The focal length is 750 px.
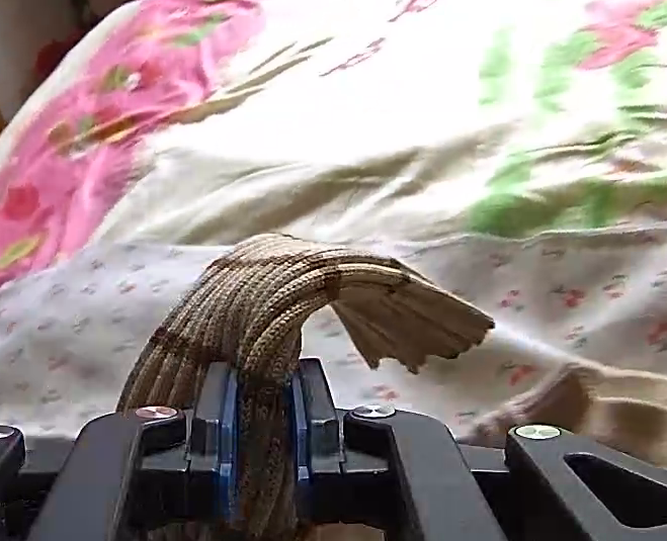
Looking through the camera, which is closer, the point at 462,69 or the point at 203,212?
the point at 203,212

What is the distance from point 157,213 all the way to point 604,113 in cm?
37.9

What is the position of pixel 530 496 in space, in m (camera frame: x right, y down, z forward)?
(0.023, 0.026, 0.082)

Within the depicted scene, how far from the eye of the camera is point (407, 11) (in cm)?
87.1

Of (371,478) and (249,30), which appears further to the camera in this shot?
(249,30)

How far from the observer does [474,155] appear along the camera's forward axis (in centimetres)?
57.3

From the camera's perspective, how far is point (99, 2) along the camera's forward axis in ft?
7.066

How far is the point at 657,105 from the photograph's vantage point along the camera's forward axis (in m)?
0.519

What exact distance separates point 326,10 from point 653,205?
638mm

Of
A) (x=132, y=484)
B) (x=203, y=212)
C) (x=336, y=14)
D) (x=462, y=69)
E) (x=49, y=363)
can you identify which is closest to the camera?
(x=132, y=484)

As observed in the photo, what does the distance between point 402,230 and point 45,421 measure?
0.922ft

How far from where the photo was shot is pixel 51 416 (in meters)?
0.486

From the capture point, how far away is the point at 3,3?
2.040m

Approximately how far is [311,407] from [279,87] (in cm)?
74.0

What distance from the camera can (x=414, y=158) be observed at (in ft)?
1.931

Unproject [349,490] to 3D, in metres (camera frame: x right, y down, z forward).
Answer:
(0.002, 0.028, 0.094)

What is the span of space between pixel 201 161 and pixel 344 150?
0.148m

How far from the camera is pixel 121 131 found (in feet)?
3.012

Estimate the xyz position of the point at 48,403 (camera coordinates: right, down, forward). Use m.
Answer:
(-0.197, 0.096, 0.496)

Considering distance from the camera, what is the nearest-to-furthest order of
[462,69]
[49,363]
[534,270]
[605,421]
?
[605,421] → [534,270] → [49,363] → [462,69]

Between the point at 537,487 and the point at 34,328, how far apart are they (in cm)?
53.3

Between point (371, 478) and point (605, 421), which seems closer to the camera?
point (371, 478)

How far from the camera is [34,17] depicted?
214.3 centimetres
